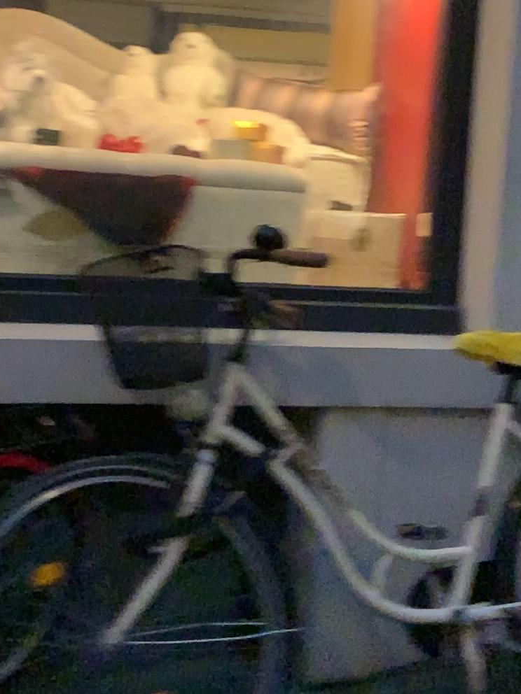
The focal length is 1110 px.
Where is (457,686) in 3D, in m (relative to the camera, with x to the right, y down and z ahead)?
(0.47, 0.81, 2.77)

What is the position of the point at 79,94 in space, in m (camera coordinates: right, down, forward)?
(-0.45, -0.62, 2.69)

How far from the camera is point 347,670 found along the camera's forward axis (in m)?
2.81

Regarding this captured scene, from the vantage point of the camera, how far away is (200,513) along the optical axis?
2.80 m

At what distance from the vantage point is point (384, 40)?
9.58 feet

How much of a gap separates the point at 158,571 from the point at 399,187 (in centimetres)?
118

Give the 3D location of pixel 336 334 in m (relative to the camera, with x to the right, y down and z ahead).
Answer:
(0.18, -0.03, 2.69)

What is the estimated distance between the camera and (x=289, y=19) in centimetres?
280

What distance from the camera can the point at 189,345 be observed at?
2.39m

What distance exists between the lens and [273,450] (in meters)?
2.44

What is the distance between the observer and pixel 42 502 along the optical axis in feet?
8.47

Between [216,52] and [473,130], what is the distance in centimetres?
68

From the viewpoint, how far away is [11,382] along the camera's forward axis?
244cm

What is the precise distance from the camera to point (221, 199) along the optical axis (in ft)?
9.50
